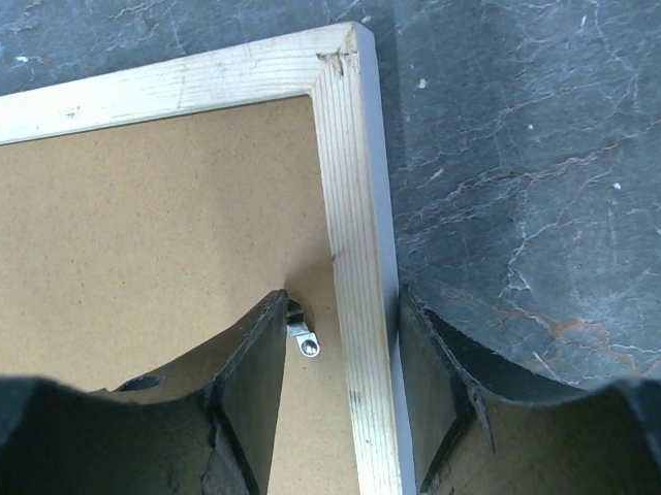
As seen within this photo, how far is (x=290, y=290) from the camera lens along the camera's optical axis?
0.514ft

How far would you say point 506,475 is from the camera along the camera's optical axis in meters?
0.05

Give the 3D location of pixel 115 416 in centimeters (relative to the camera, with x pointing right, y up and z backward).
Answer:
(-2.0, -1.6, -4.3)

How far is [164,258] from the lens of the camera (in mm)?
171

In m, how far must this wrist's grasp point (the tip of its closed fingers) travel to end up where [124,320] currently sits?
0.10

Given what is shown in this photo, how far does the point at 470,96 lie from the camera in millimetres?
129

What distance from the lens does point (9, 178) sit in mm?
187

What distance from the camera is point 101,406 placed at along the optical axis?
0.04 m

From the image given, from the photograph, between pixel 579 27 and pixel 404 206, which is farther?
pixel 404 206

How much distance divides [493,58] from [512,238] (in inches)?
2.09

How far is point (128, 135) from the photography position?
0.532 feet

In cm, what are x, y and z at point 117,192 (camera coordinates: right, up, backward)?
(-8.0, 2.1, -17.0)

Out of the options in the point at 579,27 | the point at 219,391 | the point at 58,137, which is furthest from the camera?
the point at 58,137

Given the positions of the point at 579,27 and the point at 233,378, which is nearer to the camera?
the point at 233,378

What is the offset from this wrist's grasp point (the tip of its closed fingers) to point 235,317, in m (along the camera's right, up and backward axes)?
(-0.039, -0.009, -0.018)

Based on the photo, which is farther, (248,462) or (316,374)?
(316,374)

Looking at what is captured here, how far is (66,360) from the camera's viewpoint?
203 mm

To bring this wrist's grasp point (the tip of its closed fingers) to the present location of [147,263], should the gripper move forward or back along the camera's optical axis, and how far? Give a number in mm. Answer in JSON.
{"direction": "forward", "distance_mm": 25}

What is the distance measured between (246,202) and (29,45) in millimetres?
112

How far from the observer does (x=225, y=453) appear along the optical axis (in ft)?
0.23

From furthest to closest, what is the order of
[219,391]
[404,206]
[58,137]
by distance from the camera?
[58,137]
[404,206]
[219,391]

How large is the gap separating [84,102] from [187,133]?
0.04m

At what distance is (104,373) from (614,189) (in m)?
0.20

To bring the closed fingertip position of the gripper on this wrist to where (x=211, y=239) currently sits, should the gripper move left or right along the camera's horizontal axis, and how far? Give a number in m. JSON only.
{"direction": "left", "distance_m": 0.047}

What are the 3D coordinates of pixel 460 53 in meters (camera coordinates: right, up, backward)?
(0.038, 0.056, -0.127)

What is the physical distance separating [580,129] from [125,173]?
0.15 metres

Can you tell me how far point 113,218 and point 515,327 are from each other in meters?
0.15
